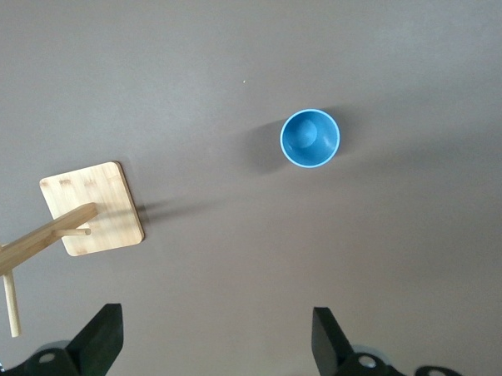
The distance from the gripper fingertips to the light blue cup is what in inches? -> 16.8
